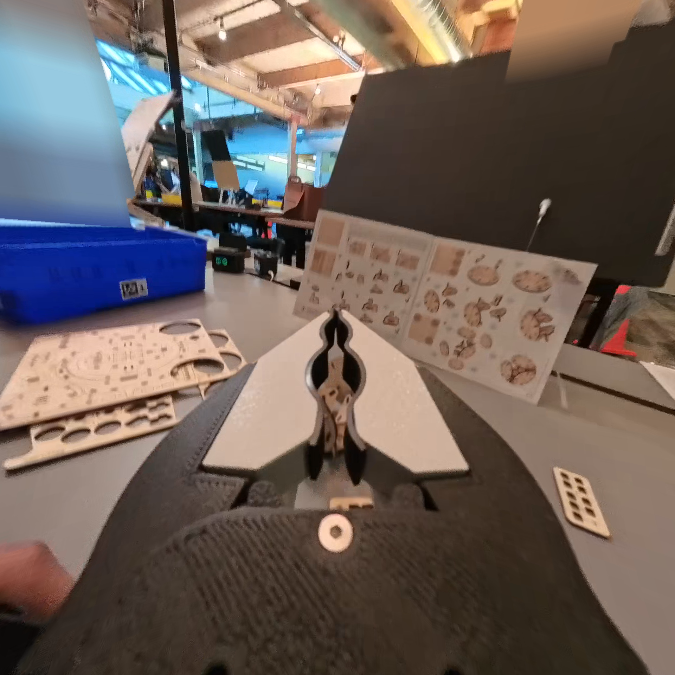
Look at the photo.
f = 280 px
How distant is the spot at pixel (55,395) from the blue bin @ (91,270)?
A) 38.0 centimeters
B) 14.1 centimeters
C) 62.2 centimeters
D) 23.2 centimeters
D)
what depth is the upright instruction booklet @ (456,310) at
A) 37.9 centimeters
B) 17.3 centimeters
A)
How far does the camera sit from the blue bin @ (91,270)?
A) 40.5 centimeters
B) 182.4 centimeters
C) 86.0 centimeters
A)
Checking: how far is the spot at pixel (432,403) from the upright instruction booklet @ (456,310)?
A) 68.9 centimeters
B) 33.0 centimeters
B)
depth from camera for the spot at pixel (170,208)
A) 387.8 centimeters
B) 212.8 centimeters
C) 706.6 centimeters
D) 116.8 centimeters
A)
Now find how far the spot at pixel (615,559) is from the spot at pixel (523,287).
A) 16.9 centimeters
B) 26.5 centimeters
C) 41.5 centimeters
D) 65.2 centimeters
B)
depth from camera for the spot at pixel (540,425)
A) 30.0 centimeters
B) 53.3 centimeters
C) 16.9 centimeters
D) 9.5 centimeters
A)
